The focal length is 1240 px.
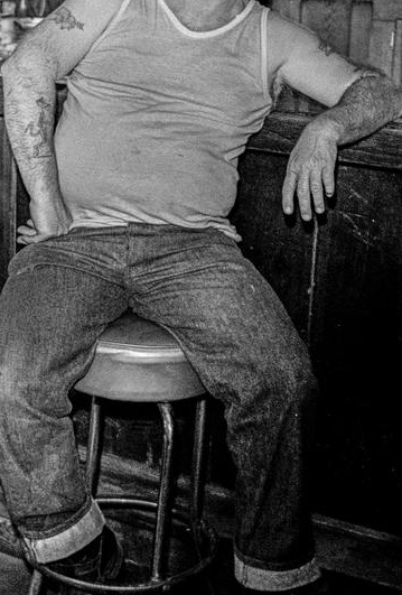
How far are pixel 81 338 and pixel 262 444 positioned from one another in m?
0.45

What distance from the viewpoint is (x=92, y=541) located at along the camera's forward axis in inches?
108

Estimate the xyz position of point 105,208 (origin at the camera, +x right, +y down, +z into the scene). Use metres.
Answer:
(-0.23, -0.21, 2.98)

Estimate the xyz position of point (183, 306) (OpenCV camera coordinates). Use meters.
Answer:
(-0.04, 0.02, 2.75)

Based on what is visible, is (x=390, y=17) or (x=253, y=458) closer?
(x=253, y=458)

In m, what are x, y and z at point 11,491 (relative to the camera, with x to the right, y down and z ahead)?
(-0.40, 0.41, 2.65)

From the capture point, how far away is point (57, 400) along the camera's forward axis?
2652 millimetres

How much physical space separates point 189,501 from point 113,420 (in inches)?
17.5

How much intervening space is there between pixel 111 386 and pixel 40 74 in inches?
32.4

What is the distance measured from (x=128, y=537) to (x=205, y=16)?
1351mm

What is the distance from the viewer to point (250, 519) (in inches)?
108

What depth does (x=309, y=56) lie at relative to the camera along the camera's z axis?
2.99m

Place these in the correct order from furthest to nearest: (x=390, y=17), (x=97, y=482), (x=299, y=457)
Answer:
1. (x=390, y=17)
2. (x=97, y=482)
3. (x=299, y=457)

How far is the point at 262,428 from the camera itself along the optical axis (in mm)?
2683

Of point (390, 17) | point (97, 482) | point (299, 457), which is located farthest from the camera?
point (390, 17)

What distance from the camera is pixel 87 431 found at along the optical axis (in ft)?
11.3

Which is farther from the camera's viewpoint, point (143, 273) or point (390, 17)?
point (390, 17)

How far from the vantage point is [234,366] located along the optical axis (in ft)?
8.73

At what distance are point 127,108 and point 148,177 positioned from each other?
18 cm

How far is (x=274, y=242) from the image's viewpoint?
10.2 ft

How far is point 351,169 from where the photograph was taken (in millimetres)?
2949

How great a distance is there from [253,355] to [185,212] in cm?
46

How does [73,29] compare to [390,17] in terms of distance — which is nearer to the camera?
[73,29]
